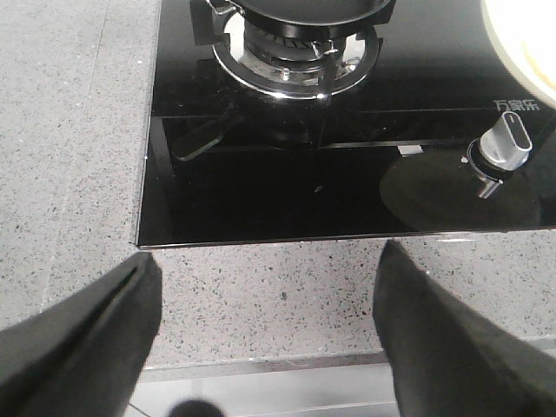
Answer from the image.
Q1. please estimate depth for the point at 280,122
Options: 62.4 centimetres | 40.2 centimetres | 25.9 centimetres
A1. 40.2 centimetres

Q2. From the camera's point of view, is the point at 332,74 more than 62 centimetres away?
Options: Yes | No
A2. No

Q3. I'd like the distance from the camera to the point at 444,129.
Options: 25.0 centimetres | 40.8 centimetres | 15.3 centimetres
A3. 40.8 centimetres

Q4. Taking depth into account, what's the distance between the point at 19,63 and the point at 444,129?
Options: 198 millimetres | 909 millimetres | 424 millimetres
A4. 424 millimetres

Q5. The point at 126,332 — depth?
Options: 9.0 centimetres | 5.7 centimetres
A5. 9.0 centimetres

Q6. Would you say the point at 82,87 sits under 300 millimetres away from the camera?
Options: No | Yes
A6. No

